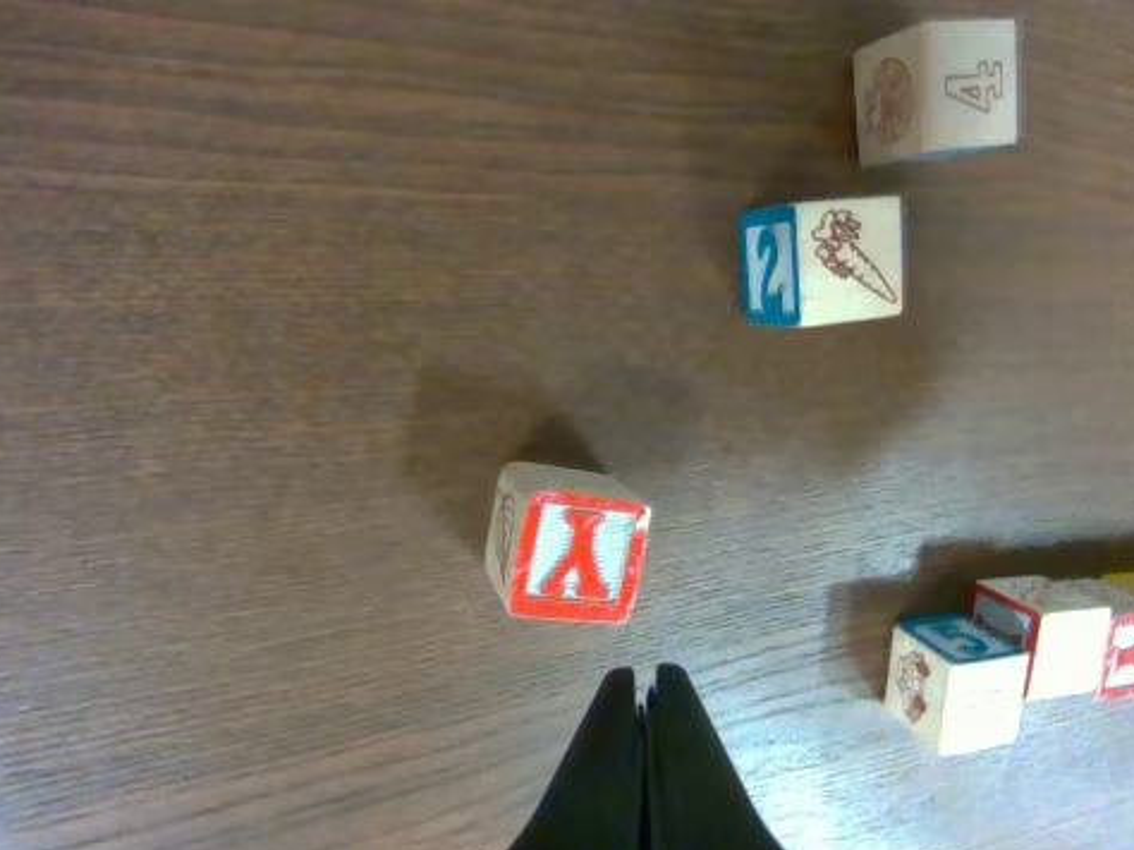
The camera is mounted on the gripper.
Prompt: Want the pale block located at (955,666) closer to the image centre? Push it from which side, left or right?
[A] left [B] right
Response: B

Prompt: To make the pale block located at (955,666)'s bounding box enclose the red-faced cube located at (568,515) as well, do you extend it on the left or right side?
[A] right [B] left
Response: B

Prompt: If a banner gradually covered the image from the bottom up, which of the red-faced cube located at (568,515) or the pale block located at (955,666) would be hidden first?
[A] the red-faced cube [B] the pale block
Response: B

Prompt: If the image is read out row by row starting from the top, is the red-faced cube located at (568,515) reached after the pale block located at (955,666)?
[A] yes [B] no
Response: B

